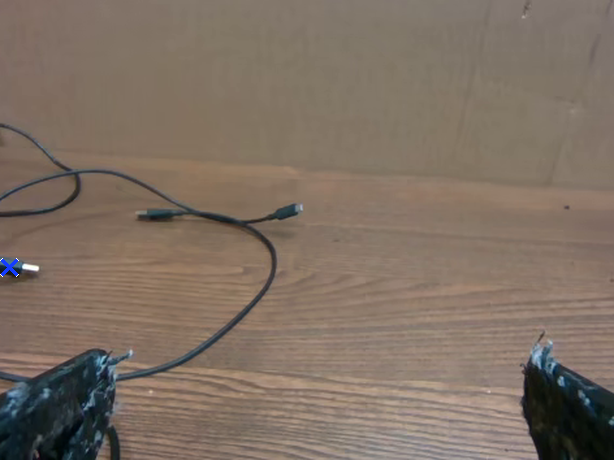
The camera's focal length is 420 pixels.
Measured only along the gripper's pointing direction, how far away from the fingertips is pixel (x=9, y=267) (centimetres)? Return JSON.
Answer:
{"result_cm": 23.3}
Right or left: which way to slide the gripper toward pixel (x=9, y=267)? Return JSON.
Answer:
{"result": "left"}
